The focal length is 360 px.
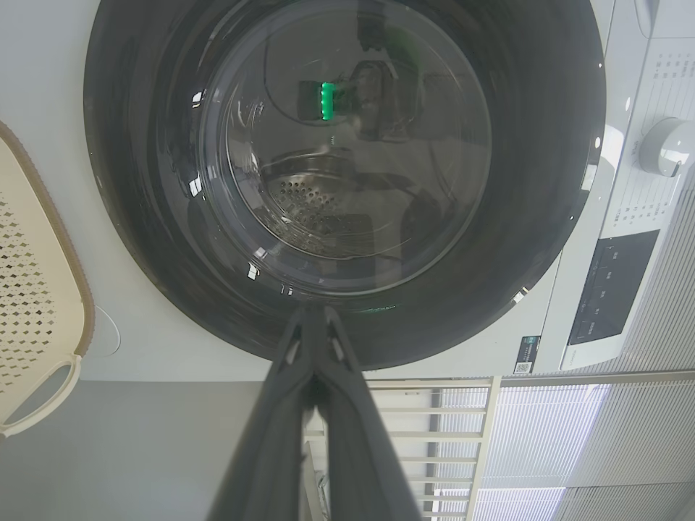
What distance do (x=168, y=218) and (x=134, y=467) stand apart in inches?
23.66

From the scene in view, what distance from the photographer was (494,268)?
39.6 cm

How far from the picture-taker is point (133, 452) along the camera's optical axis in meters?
0.665

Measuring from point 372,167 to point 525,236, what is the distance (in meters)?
0.176

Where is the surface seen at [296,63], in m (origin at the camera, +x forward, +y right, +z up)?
(0.352, -0.050, 0.195)

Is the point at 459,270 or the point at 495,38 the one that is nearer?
the point at 495,38

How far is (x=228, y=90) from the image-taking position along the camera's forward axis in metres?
0.356

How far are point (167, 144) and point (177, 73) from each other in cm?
6.6

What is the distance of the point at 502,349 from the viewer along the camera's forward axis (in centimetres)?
48.8

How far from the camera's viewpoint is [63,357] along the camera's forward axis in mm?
388

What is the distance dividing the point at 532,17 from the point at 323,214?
0.851 feet

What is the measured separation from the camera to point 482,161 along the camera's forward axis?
1.210 ft

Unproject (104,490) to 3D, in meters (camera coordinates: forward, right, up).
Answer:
(0.577, -0.439, -0.418)

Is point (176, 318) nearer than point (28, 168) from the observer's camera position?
No

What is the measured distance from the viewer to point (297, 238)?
42.6 cm

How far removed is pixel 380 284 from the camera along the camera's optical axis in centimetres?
43.0

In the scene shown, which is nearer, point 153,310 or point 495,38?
point 495,38
